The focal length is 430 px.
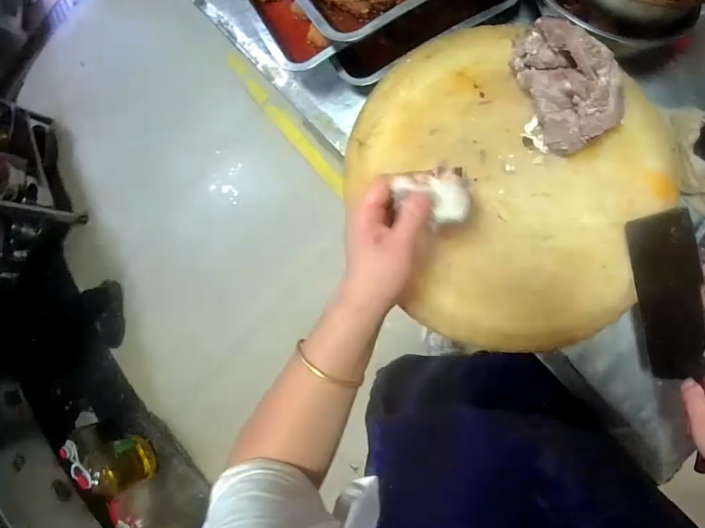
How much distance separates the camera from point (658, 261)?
1.225 feet

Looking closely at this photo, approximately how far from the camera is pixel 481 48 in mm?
491

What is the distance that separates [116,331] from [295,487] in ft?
5.013

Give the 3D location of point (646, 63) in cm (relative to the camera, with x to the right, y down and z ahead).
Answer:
(39.7, -29.0, 45.3)

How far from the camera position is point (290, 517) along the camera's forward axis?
263mm

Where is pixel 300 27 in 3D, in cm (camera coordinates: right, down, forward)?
(-8.6, -32.5, 53.5)

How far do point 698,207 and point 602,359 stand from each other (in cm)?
25.4

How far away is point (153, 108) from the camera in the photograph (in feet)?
4.455

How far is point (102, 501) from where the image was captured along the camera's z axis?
126.5 cm

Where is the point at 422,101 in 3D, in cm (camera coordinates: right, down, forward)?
(8.0, -20.0, 49.9)

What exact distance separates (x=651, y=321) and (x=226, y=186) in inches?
53.39

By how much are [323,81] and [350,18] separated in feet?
0.439

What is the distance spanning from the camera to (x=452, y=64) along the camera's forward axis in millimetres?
493

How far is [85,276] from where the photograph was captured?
5.201 ft

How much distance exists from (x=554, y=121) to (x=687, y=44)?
31.2 centimetres

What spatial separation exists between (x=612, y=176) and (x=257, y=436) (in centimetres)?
47.9

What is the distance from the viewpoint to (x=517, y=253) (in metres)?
0.471

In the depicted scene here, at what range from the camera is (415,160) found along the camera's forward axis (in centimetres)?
49.6
